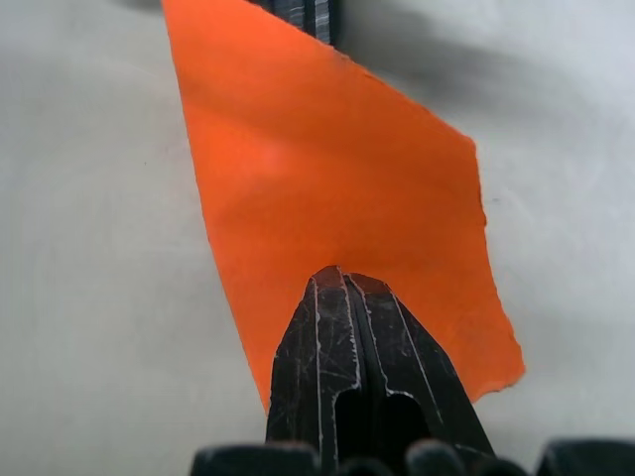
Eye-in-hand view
Nearer to camera: the spot at x=100, y=184, or the spot at x=570, y=271? Answer in a sentence.
Answer:
Pretty sure it's the spot at x=100, y=184.
how far away is the spot at x=132, y=417 from the camera in this shot
Report lengths in centimetres. Round it. Answer in a sentence.
Answer:
It's roughly 9 centimetres from the lens.
Tell me which of the spot at x=115, y=360 and the spot at x=320, y=377 sits nearer to the lens. Tell me briefly.
Answer:
Closer: the spot at x=320, y=377
So how far away from us is the spot at x=278, y=38 in this picture in centimetres? Round it. Tell me briefly.
Answer:
Looks like 10 centimetres.
Guess how far the spot at x=198, y=326 is from the lens. Report lengths in centimetres. Round it. Tell me briefly.
Answer:
Maybe 10 centimetres.
Length of the straight line joining the spot at x=198, y=326 and the spot at x=278, y=38 in centimetres? Round it. Tell me briefly.
Answer:
Looks like 8 centimetres.
